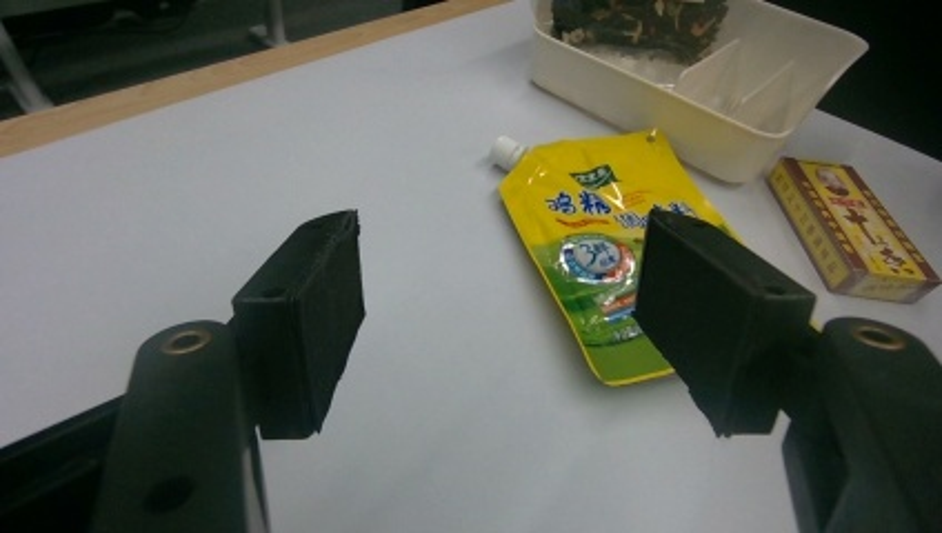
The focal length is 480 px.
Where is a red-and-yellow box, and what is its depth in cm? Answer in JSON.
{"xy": [852, 227], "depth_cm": 32.3}
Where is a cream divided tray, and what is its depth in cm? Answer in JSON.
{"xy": [709, 143], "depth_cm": 35.7}
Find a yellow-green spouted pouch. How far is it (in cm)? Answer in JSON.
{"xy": [605, 260], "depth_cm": 27.5}
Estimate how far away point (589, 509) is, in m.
0.200
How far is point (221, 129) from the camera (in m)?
0.339
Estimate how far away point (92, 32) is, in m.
1.687
